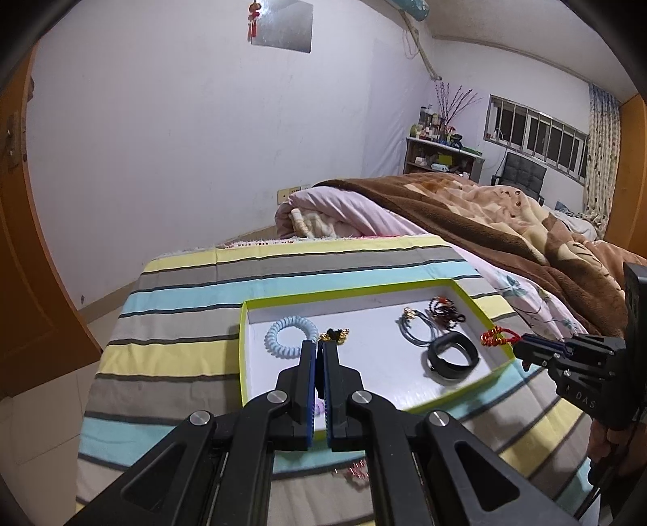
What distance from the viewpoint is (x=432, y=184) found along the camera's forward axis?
0.93 metres

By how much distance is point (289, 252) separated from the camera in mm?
404

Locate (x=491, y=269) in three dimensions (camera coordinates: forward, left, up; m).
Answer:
(0.488, -0.402, 0.031)

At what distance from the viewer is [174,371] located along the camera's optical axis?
211 mm

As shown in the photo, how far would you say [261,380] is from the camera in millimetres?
217

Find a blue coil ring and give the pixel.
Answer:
(291, 336)

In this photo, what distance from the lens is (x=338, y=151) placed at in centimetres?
155.3

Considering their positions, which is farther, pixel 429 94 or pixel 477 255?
pixel 429 94

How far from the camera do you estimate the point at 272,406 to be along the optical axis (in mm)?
74

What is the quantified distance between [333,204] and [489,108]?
2.46 meters

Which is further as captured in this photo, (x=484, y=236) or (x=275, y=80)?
(x=275, y=80)

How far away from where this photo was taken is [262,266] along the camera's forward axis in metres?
0.37

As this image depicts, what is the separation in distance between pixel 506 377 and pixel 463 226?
0.55 m

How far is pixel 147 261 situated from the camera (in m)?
1.02

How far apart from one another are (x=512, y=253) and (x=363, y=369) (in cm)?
67.1

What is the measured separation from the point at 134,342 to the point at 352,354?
25.6cm

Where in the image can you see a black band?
(451, 356)

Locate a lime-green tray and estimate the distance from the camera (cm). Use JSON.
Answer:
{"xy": [243, 356], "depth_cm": 20.8}

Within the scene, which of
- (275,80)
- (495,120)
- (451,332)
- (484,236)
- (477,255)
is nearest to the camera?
(451,332)

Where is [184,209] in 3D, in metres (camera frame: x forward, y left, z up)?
(1.047, 0.665, 0.357)
